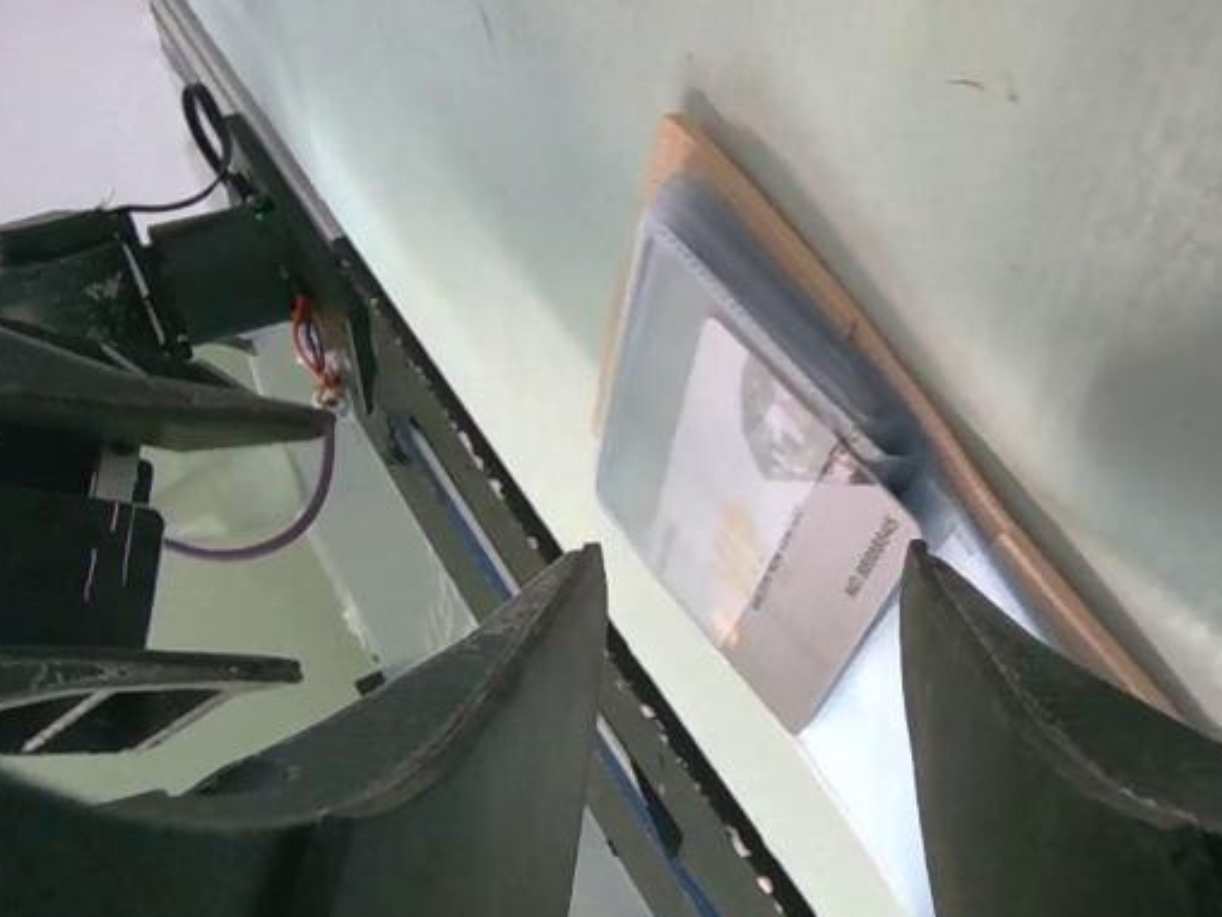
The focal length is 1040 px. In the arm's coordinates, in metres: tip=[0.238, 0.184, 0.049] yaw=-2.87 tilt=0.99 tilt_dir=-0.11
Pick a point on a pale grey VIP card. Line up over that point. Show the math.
Pale grey VIP card: at (778, 542)
Where the gripper would land: (904, 502)
Gap right in the picture ≈ -0.028 m
Gap up in the picture ≈ -0.024 m
Picture right, in the arm's axes = (cos(yaw), sin(yaw)) = (cos(-2.87), sin(-2.87)) = (-0.963, -0.268)
Picture up, in the arm's axes = (-sin(yaw), cos(yaw)) = (0.268, -0.963)
Move = gap right * picture right + gap up * picture up = -0.028 * (-0.963, -0.268) + (-0.024) * (0.268, -0.963) = (0.021, 0.031) m
Goal = tip + move = (0.238, 0.184) + (0.021, 0.031) = (0.259, 0.215) m
Distance to move = sqrt(0.021^2 + 0.031^2) = 0.037 m
Lined up already (within 0.02 m)? 0.037 >= 0.02, so no
